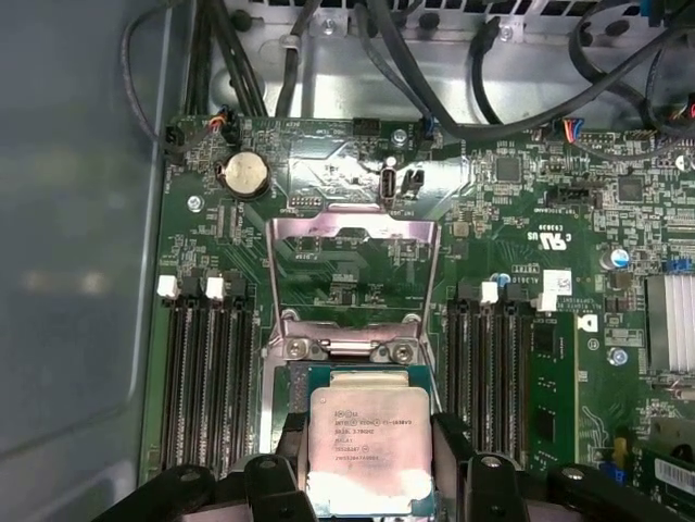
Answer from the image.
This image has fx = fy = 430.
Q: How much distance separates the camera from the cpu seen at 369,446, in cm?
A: 15.1 centimetres
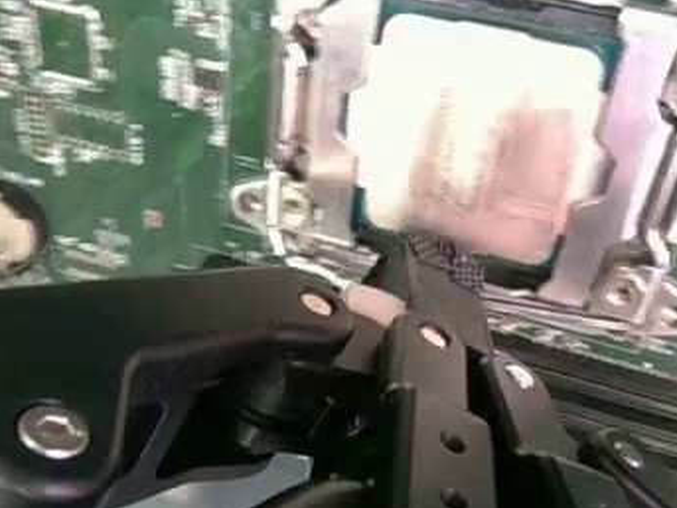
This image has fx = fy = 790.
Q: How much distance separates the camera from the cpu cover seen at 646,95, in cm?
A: 13.4 centimetres
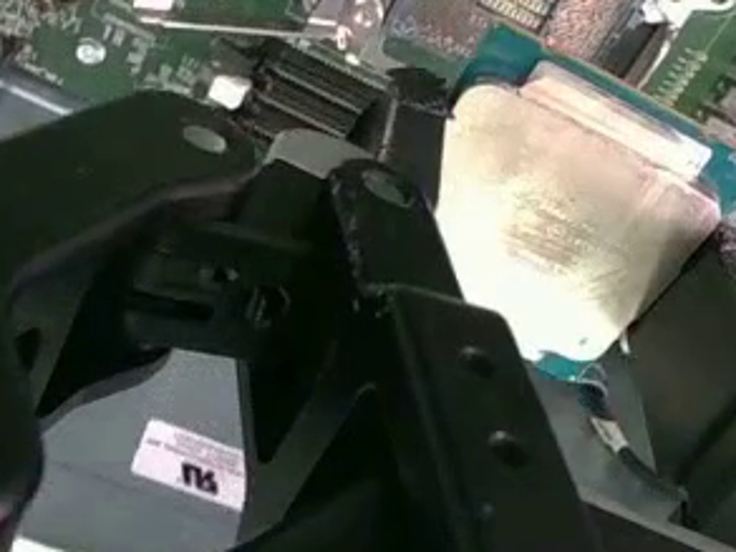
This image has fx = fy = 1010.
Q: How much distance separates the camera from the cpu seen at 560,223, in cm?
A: 14.3 centimetres
